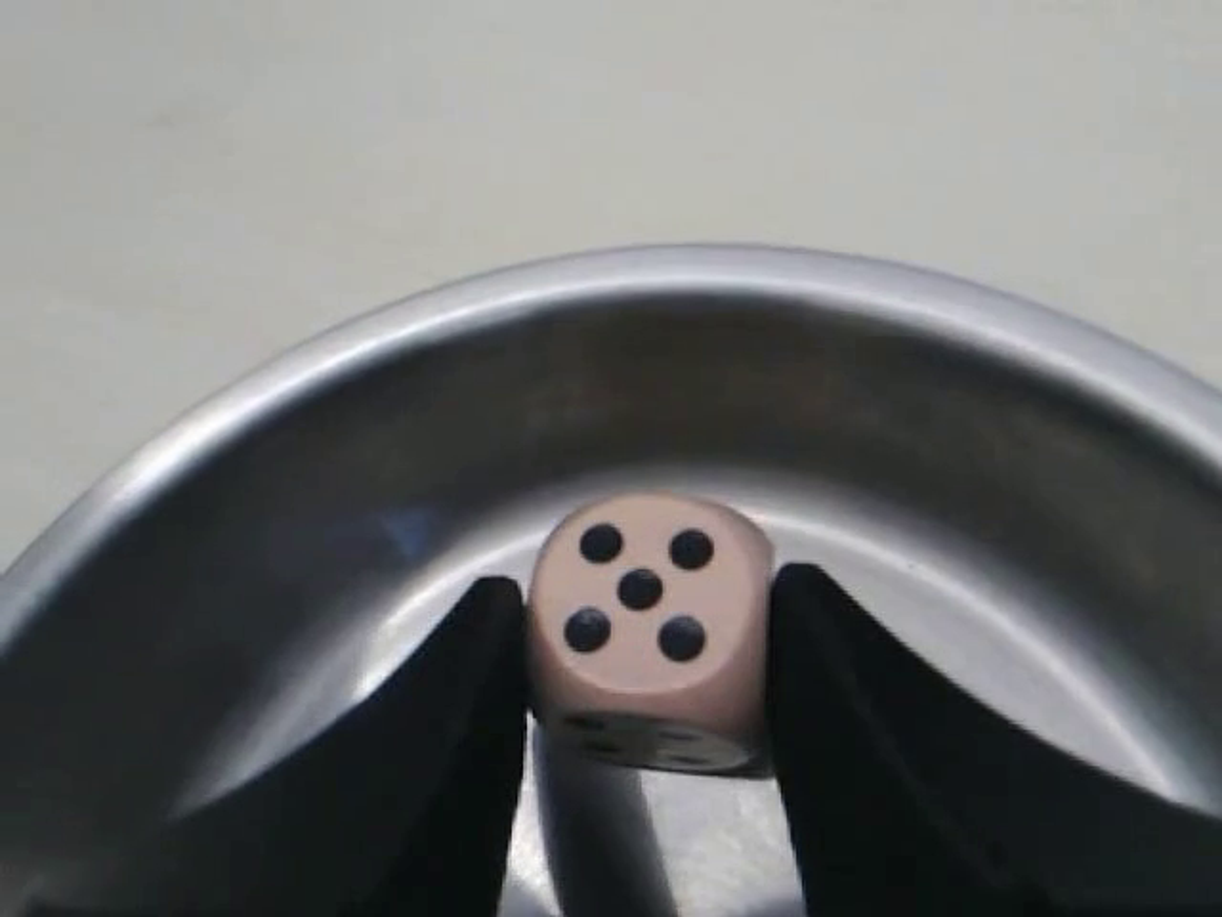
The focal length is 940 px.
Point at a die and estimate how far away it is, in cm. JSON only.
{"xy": [646, 606], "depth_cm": 11.0}
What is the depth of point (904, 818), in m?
0.069
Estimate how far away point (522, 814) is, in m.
0.134
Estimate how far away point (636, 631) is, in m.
0.108
